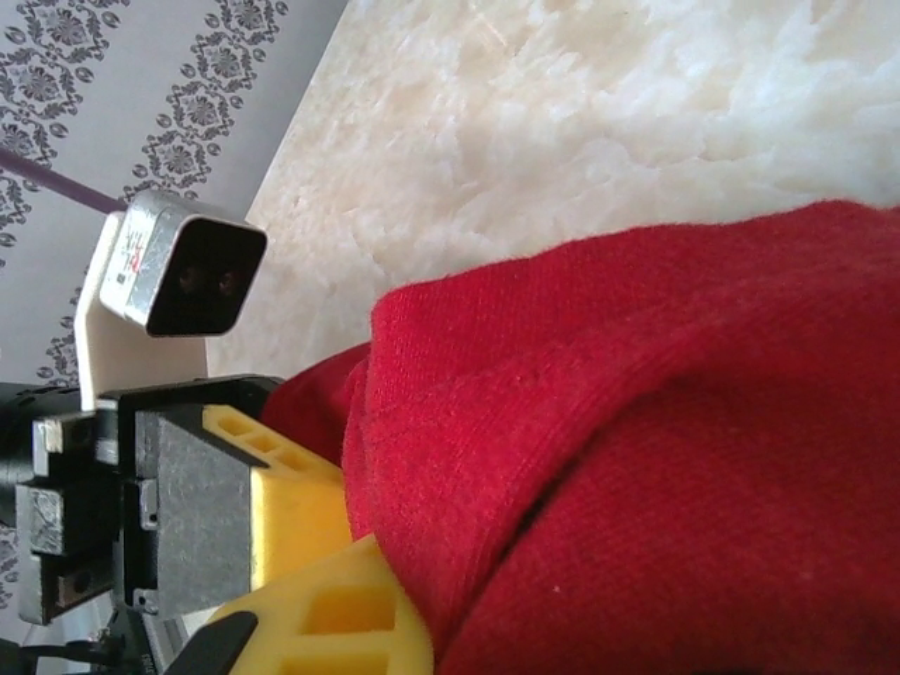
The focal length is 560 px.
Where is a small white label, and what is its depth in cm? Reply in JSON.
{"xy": [130, 249], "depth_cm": 17.6}
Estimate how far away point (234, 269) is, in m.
0.198
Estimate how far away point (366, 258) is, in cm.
39.5
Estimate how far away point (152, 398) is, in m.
0.175
